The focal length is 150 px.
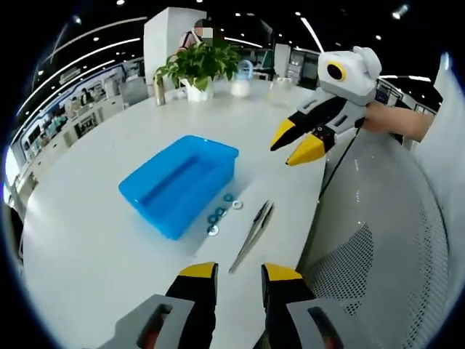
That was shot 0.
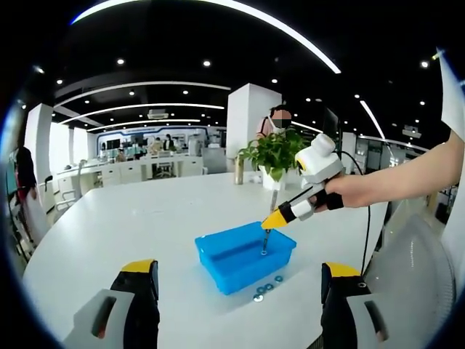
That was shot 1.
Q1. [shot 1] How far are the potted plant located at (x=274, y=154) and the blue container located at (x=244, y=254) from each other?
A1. They're about 509 millimeters apart.

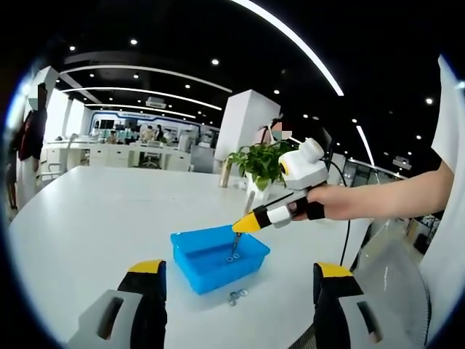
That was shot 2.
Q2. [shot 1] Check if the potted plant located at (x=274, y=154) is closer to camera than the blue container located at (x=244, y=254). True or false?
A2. False

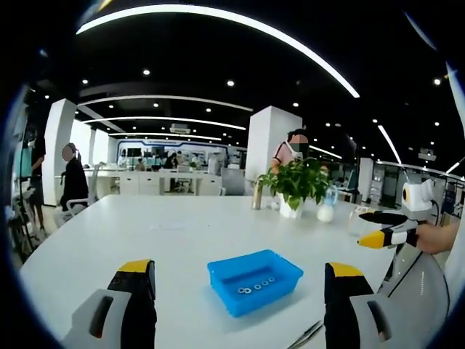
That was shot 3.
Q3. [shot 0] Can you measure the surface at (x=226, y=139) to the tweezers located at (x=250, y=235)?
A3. The distance is about 260 millimeters.

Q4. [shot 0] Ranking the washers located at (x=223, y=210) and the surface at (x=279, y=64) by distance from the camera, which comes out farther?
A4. The surface at (x=279, y=64) is deeper.

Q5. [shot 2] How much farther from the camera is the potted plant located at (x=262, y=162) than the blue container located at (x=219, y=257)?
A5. The potted plant located at (x=262, y=162) sits 420 millimeters further back.

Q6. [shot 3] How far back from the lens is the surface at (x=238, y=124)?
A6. Estimated at 4794 millimeters.

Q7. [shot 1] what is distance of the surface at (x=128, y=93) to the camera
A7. Roughly 2578 millimeters.

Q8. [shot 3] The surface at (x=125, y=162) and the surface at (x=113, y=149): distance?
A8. Estimated: 1209 millimeters.

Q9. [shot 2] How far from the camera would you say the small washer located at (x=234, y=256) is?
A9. The depth is 328 millimeters.

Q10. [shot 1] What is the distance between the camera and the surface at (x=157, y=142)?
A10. It's roughly 4374 millimeters from the lens.

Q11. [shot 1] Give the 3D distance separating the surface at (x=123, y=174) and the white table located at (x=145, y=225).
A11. I'd say 2274 millimeters.

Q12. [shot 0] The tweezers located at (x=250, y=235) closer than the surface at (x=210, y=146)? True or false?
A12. True

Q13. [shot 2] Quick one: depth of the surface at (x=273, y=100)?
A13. Depth: 3163 millimeters.

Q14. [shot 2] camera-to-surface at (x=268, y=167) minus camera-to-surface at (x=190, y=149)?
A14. Depth difference is -2410 millimeters.

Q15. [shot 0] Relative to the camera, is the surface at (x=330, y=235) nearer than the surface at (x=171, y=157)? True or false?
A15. True

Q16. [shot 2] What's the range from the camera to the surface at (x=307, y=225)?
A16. It's roughly 616 millimeters from the lens.

